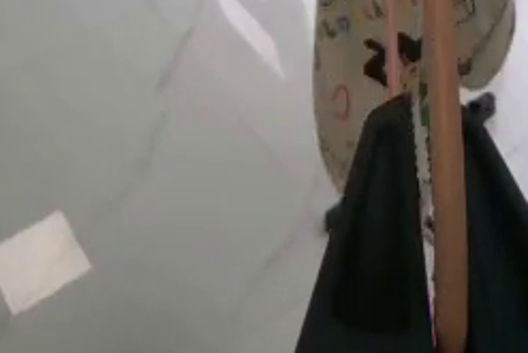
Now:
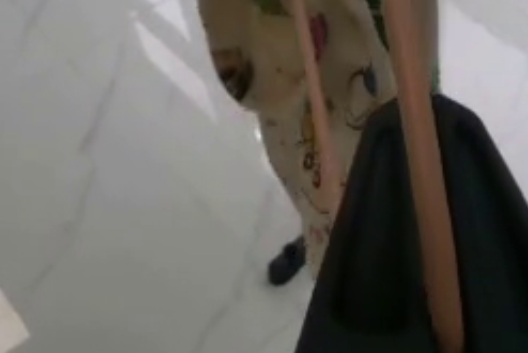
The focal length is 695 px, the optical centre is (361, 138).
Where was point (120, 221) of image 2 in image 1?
[188, 162]
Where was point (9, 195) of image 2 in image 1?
[87, 128]
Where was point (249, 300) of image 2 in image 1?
[302, 247]
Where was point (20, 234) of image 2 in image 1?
[94, 165]
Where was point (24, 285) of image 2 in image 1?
[95, 213]
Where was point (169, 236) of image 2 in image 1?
[233, 180]
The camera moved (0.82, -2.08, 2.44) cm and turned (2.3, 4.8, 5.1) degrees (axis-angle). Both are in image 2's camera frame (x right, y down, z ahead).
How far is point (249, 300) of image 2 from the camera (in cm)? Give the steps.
Match in image 1: (302, 247)
Lens distortion: small
With the camera's turn undone = (302, 247) rotated by (-2.3, -4.8, -5.1) degrees = (254, 285)
Disparity in y = 285 − 300 = -15 px
Pixels from centre = 285 − 138 = 147 px
Depth = (focal length × move down − pixels from centre × move ahead) / disparity = (695 × (-2.08) − 147 × 2.44) / (-15) = (-1445.6 − 358.68) / (-15) = -1804.28 / (-15) = 120.3 cm
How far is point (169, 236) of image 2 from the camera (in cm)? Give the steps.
Match in image 1: (233, 180)
Lens distortion: small
With the camera's turn undone = (233, 180) rotated by (-2.3, -4.8, -5.1) degrees = (177, 223)
Disparity in y = 223 − 236 = -13 px
Pixels from centre = 223 − 138 = 85 px
Depth = (focal length × move down − pixels from centre × move ahead) / disparity = (695 × (-2.08) − 85 × 2.44) / (-13) = (-1445.6 − 207.4) / (-13) = -1653 / (-13) = 127.2 cm
